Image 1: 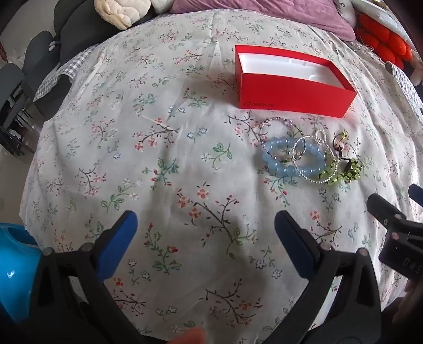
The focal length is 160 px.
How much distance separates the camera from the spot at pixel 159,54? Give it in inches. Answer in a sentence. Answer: Measured from the camera, the spot at pixel 159,54 is 11.6 inches away.
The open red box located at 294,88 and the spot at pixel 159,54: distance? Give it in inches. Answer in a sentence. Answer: As the crow flies, the open red box located at 294,88 to the spot at pixel 159,54 is 11.6 inches.
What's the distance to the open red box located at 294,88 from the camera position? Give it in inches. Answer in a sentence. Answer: The distance between the lens and the open red box located at 294,88 is 6.4 inches.
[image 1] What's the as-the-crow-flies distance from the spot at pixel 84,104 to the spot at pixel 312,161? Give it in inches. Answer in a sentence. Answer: A string stretched from the spot at pixel 84,104 to the spot at pixel 312,161 would measure 17.5 inches.
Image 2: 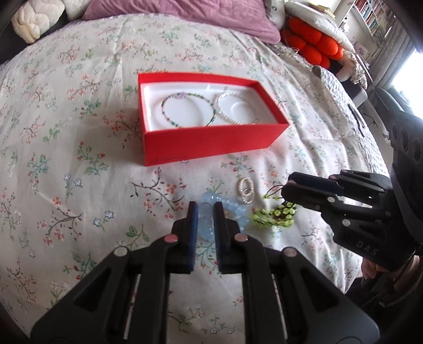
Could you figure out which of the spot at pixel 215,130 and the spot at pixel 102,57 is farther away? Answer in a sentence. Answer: Between the spot at pixel 215,130 and the spot at pixel 102,57, the object deeper in the scene is the spot at pixel 102,57.
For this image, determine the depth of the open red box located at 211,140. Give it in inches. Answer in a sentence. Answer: The distance between the lens and the open red box located at 211,140 is 6.5 inches.
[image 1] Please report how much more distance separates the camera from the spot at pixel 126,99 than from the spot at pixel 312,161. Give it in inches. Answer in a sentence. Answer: Relative to the camera, the spot at pixel 126,99 is deeper than the spot at pixel 312,161 by 3.1 inches.
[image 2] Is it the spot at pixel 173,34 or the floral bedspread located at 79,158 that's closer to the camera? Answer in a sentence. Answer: In the comparison between the spot at pixel 173,34 and the floral bedspread located at 79,158, the closer to the camera is the floral bedspread located at 79,158.
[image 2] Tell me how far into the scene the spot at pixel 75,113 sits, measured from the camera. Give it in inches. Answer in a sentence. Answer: The spot at pixel 75,113 is at a depth of 6.3 inches.
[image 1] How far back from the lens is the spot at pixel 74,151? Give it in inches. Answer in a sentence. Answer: The camera is separated from the spot at pixel 74,151 by 7.8 inches.
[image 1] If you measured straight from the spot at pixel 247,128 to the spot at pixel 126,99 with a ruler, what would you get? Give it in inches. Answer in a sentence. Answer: The estimated distance from the spot at pixel 126,99 to the spot at pixel 247,128 is 8.0 inches.
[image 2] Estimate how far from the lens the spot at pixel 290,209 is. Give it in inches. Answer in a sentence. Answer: The z-distance from the camera to the spot at pixel 290,209 is 6.5 inches.
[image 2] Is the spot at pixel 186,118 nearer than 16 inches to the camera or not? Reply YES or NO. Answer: YES.
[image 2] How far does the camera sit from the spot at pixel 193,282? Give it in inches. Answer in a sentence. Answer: The spot at pixel 193,282 is at a depth of 4.8 inches.
